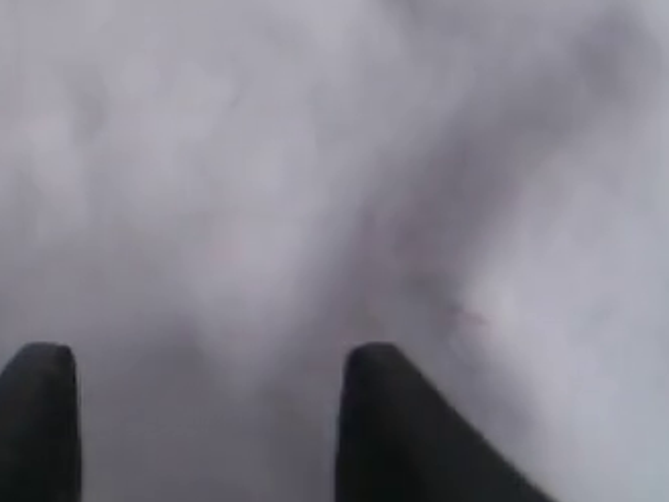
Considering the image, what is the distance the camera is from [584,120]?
0.159m

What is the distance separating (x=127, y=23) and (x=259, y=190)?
41mm

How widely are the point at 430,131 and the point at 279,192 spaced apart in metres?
0.027

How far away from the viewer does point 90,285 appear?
17.4 cm

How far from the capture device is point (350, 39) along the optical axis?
0.557 feet

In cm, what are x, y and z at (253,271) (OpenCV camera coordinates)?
(-1.3, 0.3, 16.7)

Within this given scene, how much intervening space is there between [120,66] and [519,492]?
11.5 cm

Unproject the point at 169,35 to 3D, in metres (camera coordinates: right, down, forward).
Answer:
(-0.029, -0.039, 0.176)

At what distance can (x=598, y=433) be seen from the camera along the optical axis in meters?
0.153

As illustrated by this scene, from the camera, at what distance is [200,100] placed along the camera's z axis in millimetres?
173

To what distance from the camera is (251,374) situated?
0.166m

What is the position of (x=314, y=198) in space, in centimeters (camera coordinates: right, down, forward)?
(-0.3, -0.9, 16.8)

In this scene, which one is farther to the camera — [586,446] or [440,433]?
[586,446]

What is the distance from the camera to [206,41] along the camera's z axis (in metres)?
0.174

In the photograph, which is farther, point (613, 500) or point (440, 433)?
point (613, 500)

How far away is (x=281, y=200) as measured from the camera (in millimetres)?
168

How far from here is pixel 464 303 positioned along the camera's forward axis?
0.520 ft

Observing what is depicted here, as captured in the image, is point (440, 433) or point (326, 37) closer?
point (440, 433)

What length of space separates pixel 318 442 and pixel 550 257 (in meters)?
0.046

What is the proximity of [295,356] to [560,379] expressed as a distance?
0.131 ft
